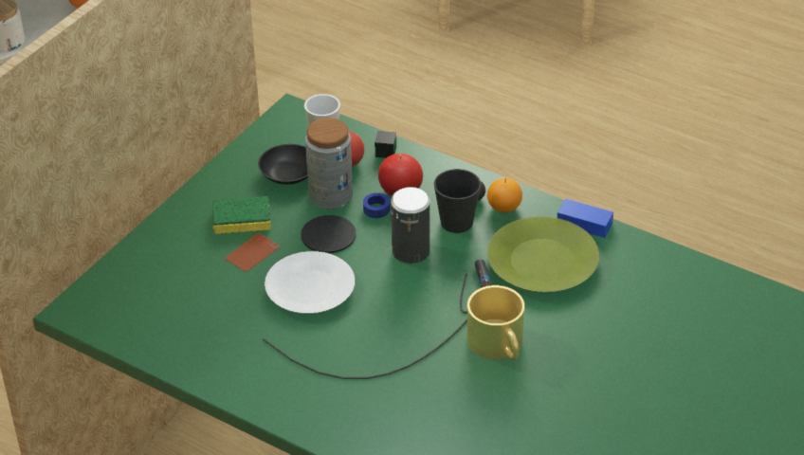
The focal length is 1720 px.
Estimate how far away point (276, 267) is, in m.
2.936
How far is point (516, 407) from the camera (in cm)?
271.0
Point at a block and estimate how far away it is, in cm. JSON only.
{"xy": [385, 144], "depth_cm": 315.8}
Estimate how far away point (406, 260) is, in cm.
295.3
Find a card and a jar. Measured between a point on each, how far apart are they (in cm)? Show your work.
Card: pixel (252, 252), depth ≈ 298.7 cm
Jar: pixel (329, 163), depth ≈ 299.6 cm
Gap in the image plane ≈ 20.4 cm
Depth gap = 299.6 − 298.7 = 0.9 cm
Total distance = √(gap in the image plane² + depth gap²) = √(20.4² + 0.9²) = 20.4 cm
